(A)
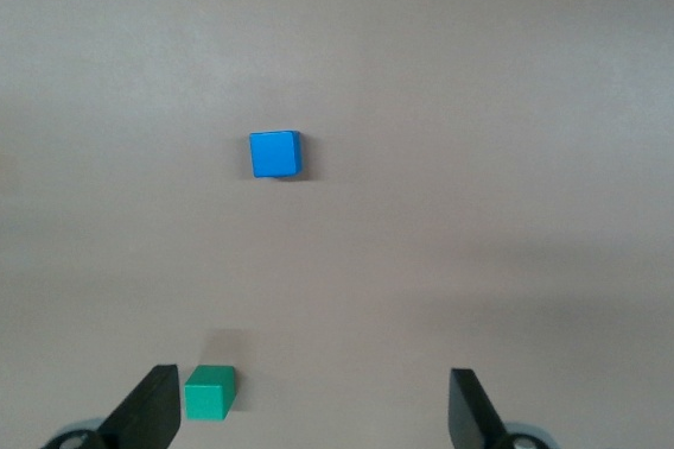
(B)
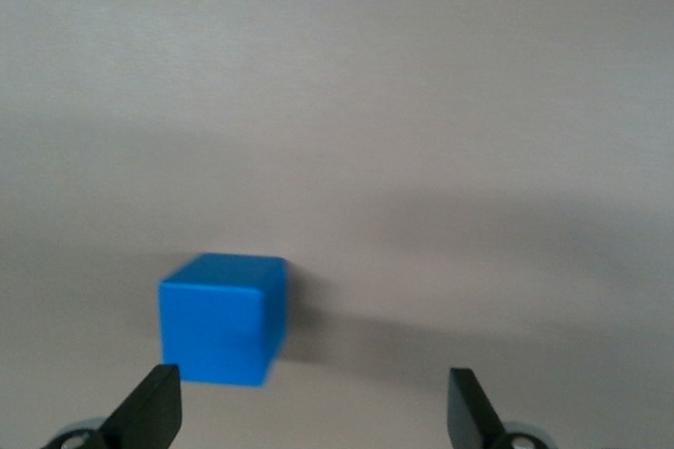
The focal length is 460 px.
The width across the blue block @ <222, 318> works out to 2.6 inches.
